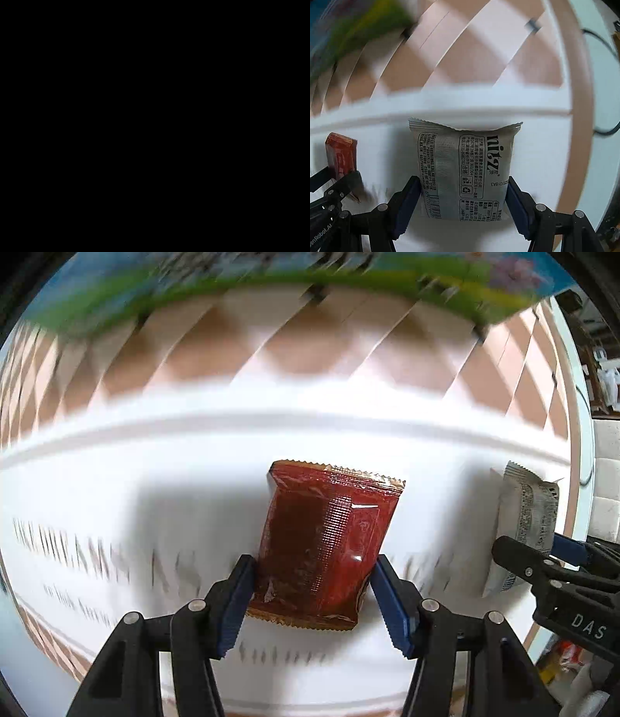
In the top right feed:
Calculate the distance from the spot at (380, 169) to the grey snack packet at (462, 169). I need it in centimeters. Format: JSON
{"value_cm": 10.7}

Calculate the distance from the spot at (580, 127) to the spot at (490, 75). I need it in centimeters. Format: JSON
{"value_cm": 11.0}

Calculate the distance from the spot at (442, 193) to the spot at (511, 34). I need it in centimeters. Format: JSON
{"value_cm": 14.9}

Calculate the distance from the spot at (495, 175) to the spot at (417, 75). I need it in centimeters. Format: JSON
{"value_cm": 10.9}

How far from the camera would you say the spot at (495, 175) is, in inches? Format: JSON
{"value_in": 3.5}

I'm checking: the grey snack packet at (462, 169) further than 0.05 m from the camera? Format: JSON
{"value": true}

